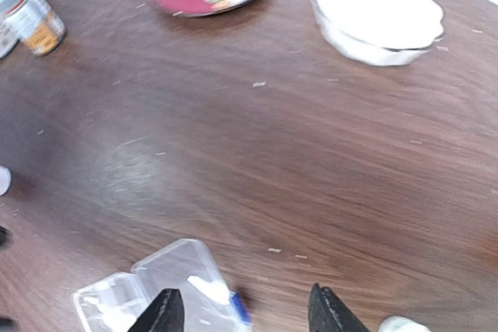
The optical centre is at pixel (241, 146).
Operator: How far and in which direction is the bottle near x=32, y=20 from the gripper's fingertips? Give it as x, y, z in centimeters using camera axes x forward, y right, z down.
Robot: 18.2, -25.8, -20.8
